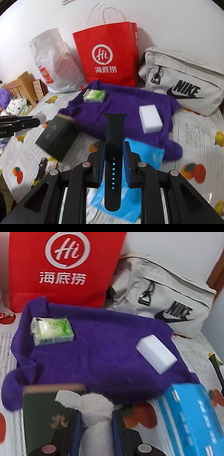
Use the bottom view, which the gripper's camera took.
The real-world distance between the white tissue at pixel <95, 424> and the spot at pixel <200, 297> is approximately 20.1 inches.
Seen from the camera, the purple towel at pixel <98, 355> lies at a depth of 13.3 inches.
Of the green tissue pack at pixel <53, 331> and the white tissue at pixel <95, 424>, the one sitting further away is the green tissue pack.
The distance between the camera and the spot at pixel <129, 238> comes out to 17.3 inches.
How much farther the spot at pixel <178, 258> is than the grey NIKE pouch at pixel <167, 301> from the camera: 4.3 inches.
The z-distance from the camera to the white sponge at pixel <157, 351> is 14.3 inches.
Looking through the camera, the spot at pixel <128, 362> is about 13.9 inches away.
